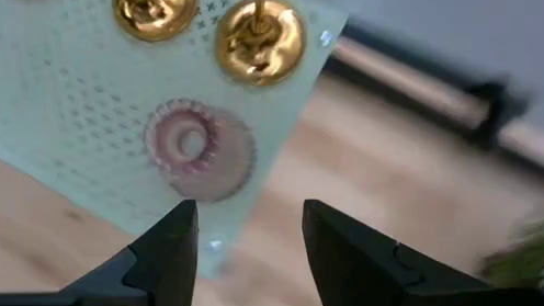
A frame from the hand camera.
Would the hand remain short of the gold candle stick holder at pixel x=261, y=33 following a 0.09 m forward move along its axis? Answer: Yes
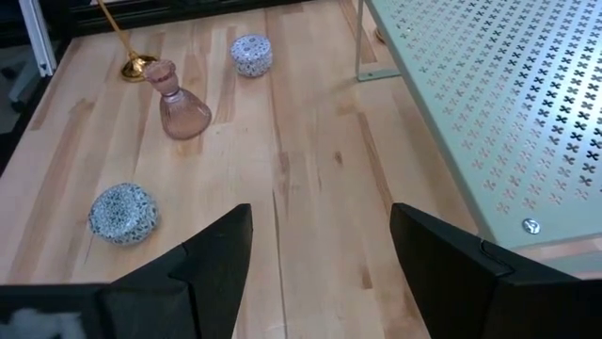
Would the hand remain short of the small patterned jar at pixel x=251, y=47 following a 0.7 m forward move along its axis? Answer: No
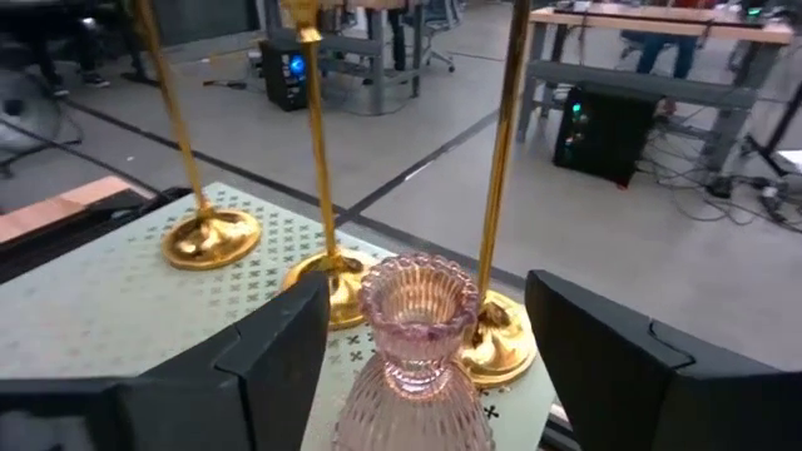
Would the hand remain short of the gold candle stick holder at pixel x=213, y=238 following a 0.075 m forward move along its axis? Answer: Yes
